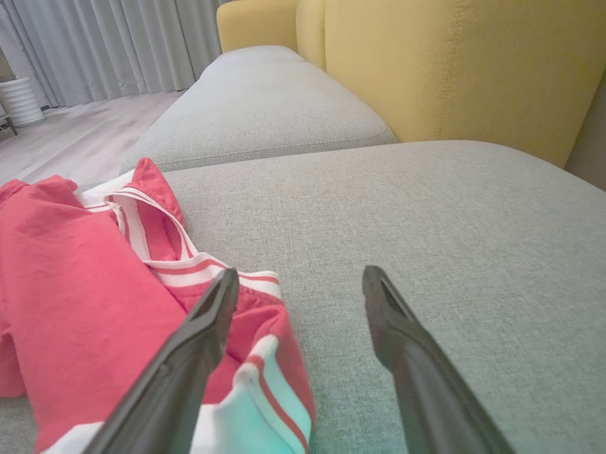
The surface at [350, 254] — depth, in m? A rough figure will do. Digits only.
0.23

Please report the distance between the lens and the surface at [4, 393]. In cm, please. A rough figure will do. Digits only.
15

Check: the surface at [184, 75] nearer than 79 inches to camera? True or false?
False.

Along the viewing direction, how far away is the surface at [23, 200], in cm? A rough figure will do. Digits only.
21

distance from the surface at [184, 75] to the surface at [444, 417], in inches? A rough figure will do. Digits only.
153

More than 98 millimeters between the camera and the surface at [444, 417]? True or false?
False.

